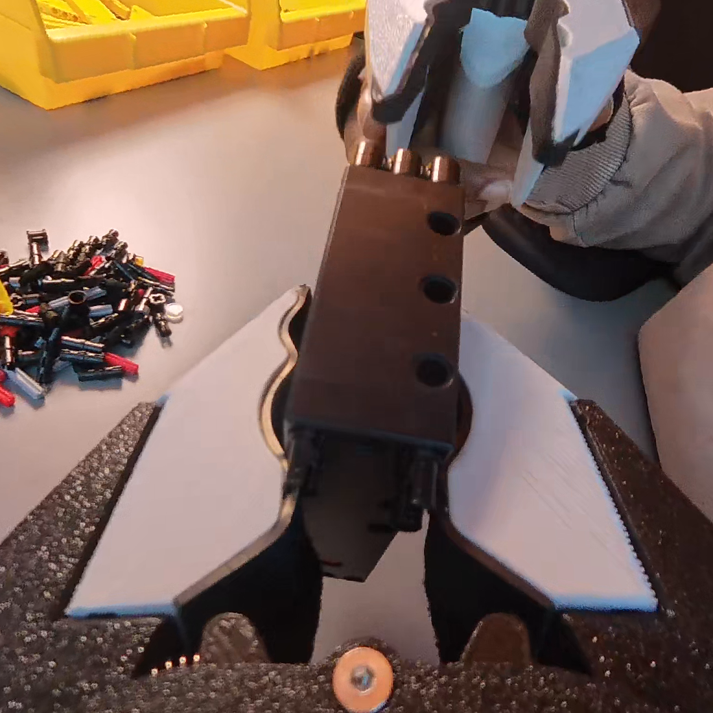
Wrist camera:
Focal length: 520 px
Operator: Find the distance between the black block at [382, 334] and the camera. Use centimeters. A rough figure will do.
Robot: Roughly 8 centimeters.
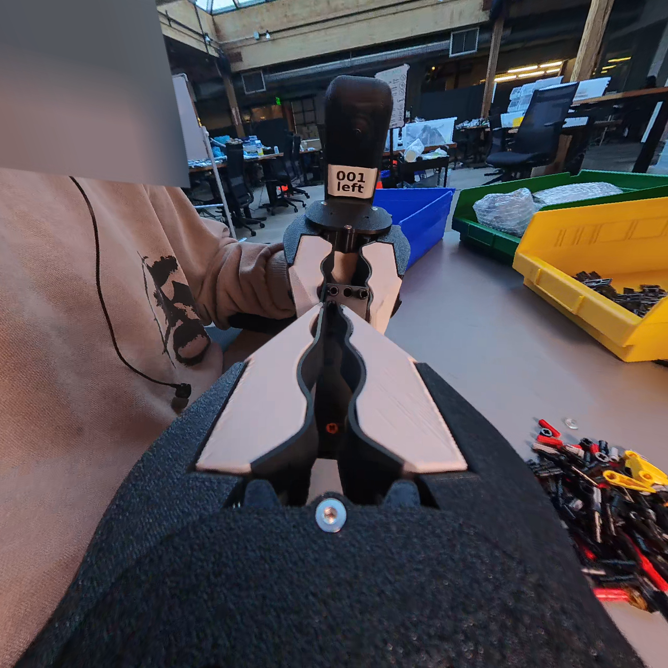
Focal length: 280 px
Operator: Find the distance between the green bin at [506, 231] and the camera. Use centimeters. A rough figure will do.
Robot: Roughly 48 centimeters.
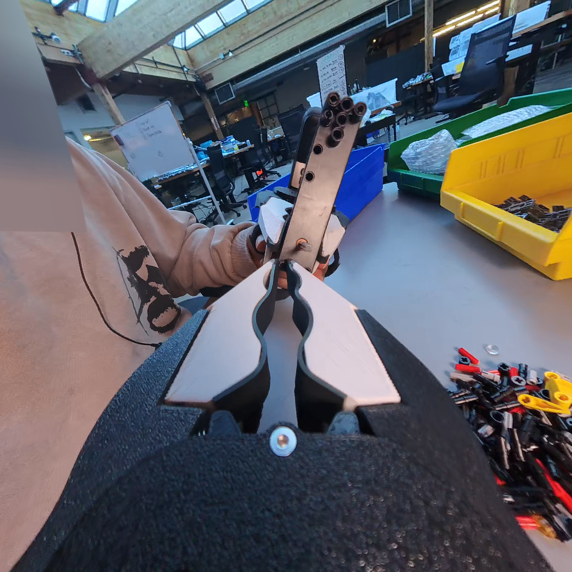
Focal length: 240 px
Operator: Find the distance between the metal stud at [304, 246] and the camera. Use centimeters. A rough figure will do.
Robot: Roughly 16 centimeters.
